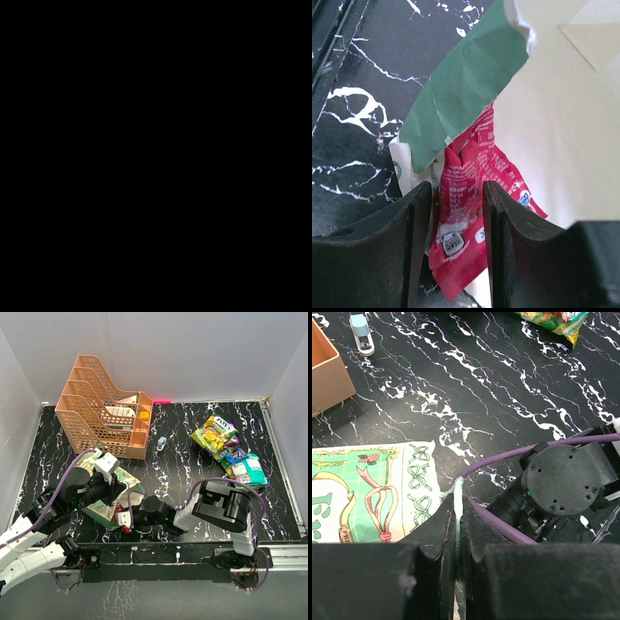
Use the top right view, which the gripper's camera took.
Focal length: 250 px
Question: Can you tell if the spot at pixel (513, 261) is more than 4 inches away from the camera? True or false?
Answer: False

Question: Can you tell if the red-pink packet at (465, 180) is more than 4 inches away from the camera? True or false?
Answer: True

Question: Can you tell if the spot at pixel (615, 130) is more than 20 inches away from the camera? True or false?
Answer: False

